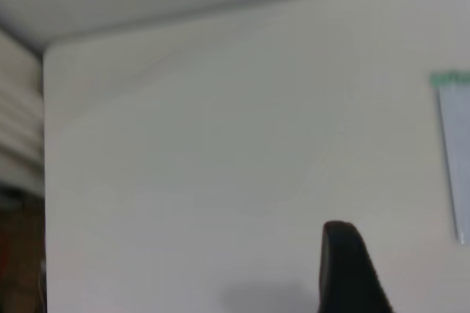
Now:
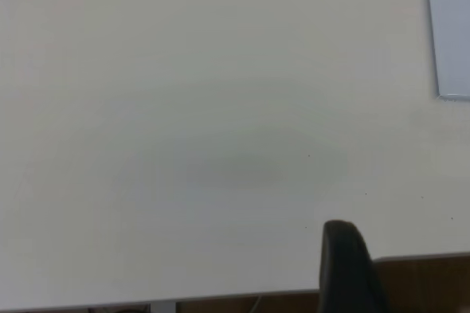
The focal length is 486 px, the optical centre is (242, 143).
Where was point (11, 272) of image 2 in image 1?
out of view
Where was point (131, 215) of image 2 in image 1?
out of view
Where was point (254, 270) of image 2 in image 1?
out of view
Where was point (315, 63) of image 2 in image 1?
[346, 218]
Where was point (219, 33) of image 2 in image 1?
[260, 196]
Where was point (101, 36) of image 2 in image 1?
[162, 209]
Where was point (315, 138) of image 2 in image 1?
hidden
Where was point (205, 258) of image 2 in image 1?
out of view
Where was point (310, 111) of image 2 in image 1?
hidden
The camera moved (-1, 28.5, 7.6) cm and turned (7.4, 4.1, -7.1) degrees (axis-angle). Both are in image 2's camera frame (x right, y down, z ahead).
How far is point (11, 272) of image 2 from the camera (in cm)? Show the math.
Match in image 1: out of view, so can't triangulate
Depth by eye ≈ 45.5 cm
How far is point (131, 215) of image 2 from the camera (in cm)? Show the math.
Match in image 1: out of view, so can't triangulate
Depth by eye ≈ 47.7 cm
